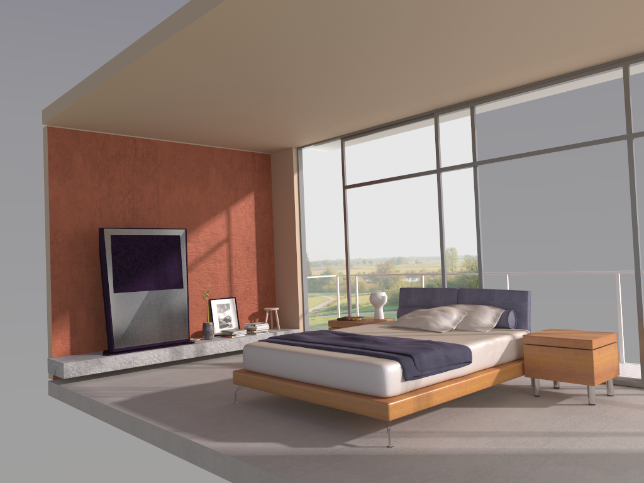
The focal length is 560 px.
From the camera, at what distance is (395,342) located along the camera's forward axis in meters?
4.80

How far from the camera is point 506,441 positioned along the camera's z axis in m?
3.93

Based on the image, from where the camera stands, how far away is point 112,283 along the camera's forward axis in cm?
697

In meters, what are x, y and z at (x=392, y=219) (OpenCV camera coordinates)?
(3.27, -1.01, 26.04)

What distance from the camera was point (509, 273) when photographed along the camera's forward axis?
7096 mm

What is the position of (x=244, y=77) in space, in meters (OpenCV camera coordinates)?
(-0.76, -1.61, 5.49)

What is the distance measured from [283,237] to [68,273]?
332cm

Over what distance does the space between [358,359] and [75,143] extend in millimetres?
5013

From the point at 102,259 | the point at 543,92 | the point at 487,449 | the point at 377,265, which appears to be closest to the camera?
the point at 487,449

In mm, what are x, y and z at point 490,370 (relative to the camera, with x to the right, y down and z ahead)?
(1480, 1132, 4908)

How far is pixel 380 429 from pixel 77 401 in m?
3.57

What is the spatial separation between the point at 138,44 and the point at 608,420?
497 cm

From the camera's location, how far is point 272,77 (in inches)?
217

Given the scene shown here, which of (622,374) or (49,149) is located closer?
(622,374)

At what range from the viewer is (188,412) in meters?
5.07

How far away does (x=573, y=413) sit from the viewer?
14.9 feet

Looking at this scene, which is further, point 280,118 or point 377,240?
point 377,240

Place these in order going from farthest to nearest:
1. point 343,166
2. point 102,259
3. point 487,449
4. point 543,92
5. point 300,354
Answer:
point 343,166
point 102,259
point 543,92
point 300,354
point 487,449

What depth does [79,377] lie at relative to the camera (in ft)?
22.7

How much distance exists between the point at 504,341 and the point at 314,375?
1.84m

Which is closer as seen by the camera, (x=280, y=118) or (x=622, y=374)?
(x=622, y=374)

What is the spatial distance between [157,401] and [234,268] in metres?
3.41

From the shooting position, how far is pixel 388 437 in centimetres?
392
